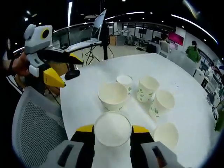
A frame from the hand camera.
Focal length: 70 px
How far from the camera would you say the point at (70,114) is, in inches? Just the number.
8.8
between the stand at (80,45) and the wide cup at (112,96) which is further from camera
stand
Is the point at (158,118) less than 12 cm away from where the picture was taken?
nope
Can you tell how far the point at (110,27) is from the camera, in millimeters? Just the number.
4057
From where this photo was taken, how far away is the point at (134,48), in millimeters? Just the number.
3824
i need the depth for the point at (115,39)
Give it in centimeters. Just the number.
371.8
